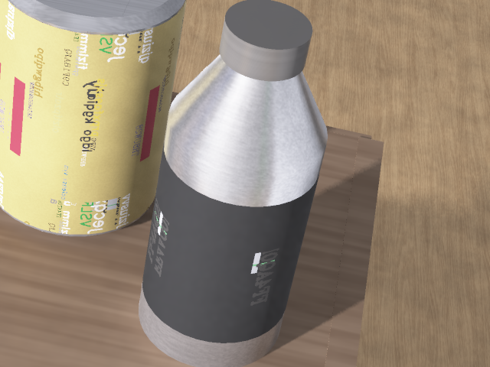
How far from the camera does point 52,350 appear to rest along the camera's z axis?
53.0cm

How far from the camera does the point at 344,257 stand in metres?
0.60

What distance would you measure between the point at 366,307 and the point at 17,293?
68.83 inches

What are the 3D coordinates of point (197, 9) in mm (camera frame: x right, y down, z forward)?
(-99, -359, 2867)

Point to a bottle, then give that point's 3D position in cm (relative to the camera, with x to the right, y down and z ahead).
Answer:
(234,193), at (-0.4, 0.4, 47.9)

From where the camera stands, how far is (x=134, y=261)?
0.57 m

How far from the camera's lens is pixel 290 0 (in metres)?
2.95

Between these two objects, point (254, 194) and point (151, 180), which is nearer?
point (254, 194)

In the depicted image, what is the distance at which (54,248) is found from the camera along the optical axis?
573 mm

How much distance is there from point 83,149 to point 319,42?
7.633ft

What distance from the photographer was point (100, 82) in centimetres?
52.5

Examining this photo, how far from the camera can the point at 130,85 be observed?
0.53 meters

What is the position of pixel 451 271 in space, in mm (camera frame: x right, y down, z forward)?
(351, 151, 2368)

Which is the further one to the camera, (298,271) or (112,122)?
(298,271)

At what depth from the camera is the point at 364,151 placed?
0.66 metres

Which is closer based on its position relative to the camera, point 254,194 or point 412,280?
point 254,194

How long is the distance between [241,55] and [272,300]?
0.351 feet

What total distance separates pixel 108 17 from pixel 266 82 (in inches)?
3.04
